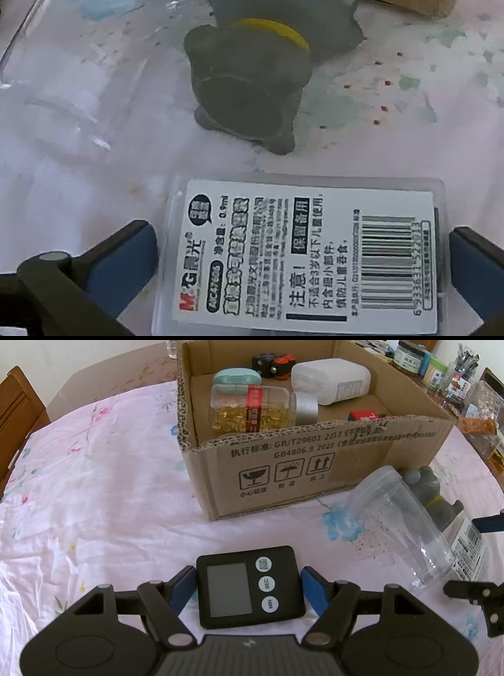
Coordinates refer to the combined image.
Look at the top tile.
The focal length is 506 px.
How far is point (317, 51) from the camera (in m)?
0.17
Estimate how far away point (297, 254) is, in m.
0.14
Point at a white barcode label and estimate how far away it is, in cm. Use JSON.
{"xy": [302, 259], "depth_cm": 14.1}
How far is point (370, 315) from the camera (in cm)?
13.4
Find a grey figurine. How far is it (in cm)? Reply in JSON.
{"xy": [266, 50], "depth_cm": 14.6}
